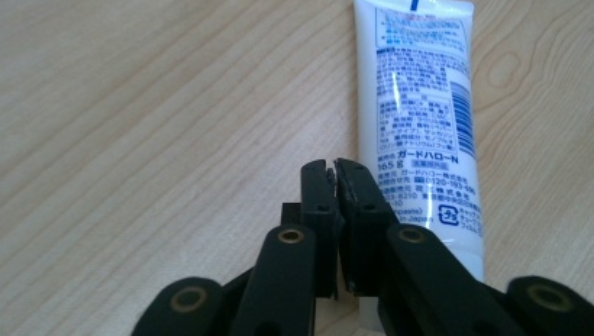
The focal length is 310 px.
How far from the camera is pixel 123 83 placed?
0.471 feet

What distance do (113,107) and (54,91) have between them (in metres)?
0.029

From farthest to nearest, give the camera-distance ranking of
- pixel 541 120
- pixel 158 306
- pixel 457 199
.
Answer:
1. pixel 541 120
2. pixel 457 199
3. pixel 158 306

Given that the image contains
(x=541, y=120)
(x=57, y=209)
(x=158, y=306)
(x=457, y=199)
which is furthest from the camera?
(x=541, y=120)

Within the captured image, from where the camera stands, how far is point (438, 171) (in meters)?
0.100

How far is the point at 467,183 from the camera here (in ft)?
0.329

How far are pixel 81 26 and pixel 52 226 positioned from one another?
9.7 centimetres

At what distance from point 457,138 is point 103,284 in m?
0.140

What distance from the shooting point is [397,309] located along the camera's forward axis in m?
0.068

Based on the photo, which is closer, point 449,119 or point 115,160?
point 449,119

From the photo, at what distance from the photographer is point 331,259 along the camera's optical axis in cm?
7.6

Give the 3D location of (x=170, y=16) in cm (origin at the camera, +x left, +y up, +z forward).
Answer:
(6.3, 7.6, 15.6)

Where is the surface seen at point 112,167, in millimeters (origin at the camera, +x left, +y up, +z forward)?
(78, 0, 132)

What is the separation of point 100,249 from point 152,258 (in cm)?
2.1

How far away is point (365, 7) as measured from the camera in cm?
14.9

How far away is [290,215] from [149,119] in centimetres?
8.9

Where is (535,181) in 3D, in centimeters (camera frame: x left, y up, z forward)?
(-10.5, -0.6, 13.7)

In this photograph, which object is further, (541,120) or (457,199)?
(541,120)

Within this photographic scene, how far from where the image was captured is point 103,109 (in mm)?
139

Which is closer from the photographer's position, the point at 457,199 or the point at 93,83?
the point at 457,199

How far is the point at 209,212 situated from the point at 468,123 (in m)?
0.105

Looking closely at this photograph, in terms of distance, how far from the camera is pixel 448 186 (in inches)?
3.84

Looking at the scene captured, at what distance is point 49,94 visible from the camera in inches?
5.53
